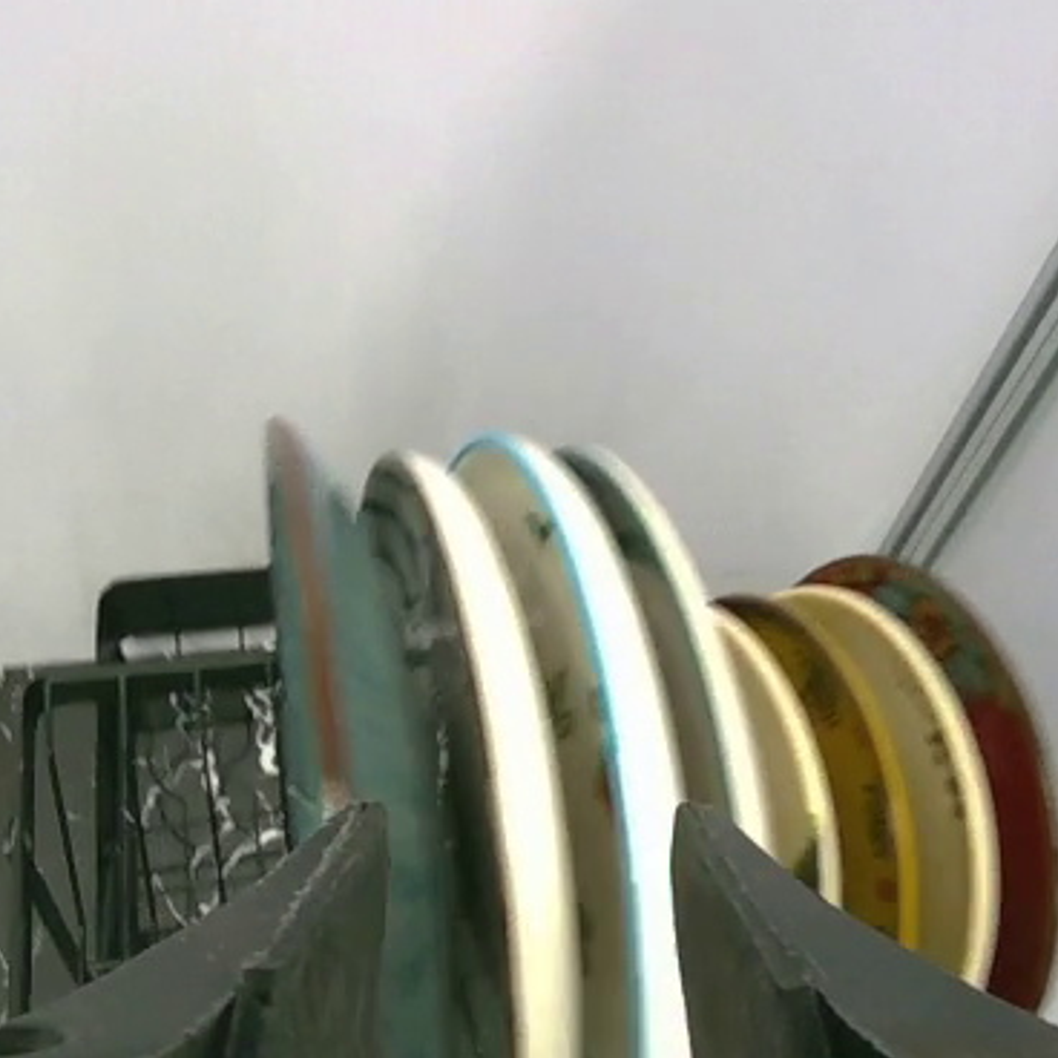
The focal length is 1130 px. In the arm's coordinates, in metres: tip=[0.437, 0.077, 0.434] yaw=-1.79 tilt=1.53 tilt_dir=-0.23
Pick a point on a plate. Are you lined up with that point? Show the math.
Plate: at (461, 616)
Going straight down, the gripper lands at: (487, 997)
Gap right in the image ≈ -0.008 m
Gap up in the image ≈ 0.061 m
Image right, in the arm's axes = (cos(yaw), sin(yaw)) = (cos(-1.79), sin(-1.79)) = (-0.217, -0.976)
Image up, in the arm's axes = (-sin(yaw), cos(yaw)) = (0.976, -0.217)
Move = gap right × image right + gap up × image up = -0.008 × (-0.217, -0.976) + 0.061 × (0.976, -0.217) = (0.061, -0.005) m
Target = tip + move = (0.437, 0.077) + (0.061, -0.005) = (0.498, 0.072) m
Distance to move = √(0.061² + (-0.005)²) = 0.061 m
Lined up (within 0.02 m)? 0.061 ≥ 0.02, so no
